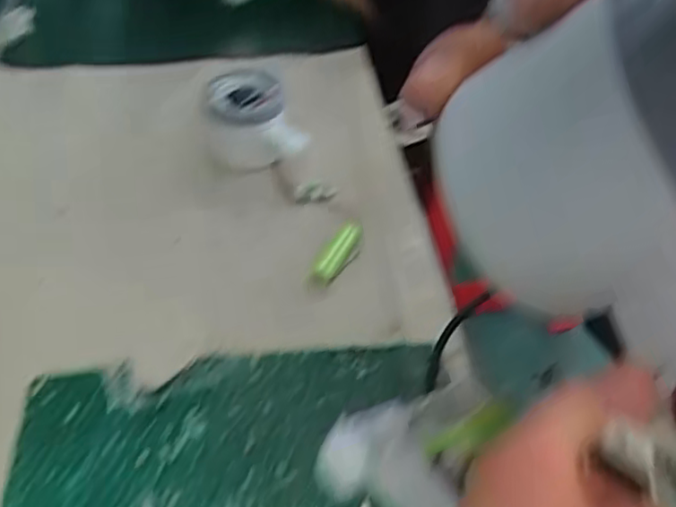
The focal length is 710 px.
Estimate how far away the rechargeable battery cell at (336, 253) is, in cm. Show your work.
Opposite edges: (360, 224), (313, 282)
Physical size ~ 4.8 cm
Size in pixels = sqrt((360 - 313)**2 + (282 - 224)**2) = 75 px
Depth = focal length * physical size / size in pixels = 710 * 4.8 / 75 = 45.4 cm
